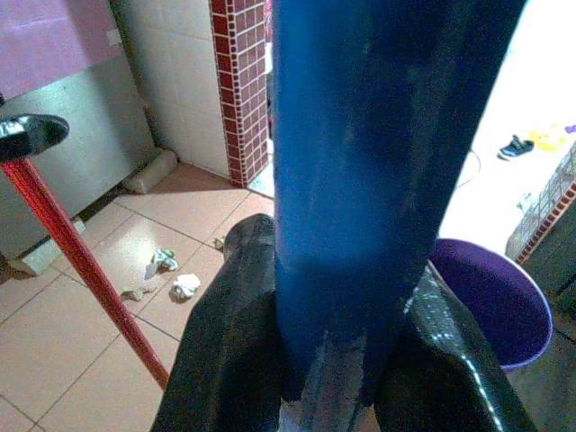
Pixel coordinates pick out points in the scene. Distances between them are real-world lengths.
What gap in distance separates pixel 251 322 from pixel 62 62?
3.592 ft

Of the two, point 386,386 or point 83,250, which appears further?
point 83,250

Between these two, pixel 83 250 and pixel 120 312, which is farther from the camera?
pixel 120 312

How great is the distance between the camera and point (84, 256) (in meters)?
0.368

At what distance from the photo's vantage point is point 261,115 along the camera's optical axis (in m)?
1.249

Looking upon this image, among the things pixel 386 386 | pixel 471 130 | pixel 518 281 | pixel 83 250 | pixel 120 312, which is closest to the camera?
pixel 471 130

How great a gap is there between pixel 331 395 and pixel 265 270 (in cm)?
2.5

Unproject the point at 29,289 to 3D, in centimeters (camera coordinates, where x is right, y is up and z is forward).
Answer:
(-71.8, -22.1, 101.0)

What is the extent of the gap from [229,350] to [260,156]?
1.306 meters

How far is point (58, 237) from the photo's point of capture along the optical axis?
34.1 cm

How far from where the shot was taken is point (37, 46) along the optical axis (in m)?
0.855

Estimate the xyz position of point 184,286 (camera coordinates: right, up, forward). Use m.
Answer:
(-0.287, -0.213, 1.011)

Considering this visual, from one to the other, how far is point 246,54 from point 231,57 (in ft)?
0.180

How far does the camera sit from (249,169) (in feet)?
4.275

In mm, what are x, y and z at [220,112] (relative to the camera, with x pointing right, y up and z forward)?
(-219, 310, 1166)

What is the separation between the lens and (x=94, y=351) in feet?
2.952

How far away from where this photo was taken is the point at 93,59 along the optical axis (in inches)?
38.81

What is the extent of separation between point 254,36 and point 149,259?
719 mm

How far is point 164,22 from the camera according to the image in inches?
41.94

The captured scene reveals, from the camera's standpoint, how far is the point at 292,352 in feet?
0.197

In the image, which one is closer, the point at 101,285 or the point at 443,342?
the point at 443,342

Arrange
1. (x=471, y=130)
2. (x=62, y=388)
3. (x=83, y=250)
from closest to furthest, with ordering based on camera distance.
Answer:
(x=471, y=130)
(x=83, y=250)
(x=62, y=388)

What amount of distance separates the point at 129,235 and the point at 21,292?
313mm
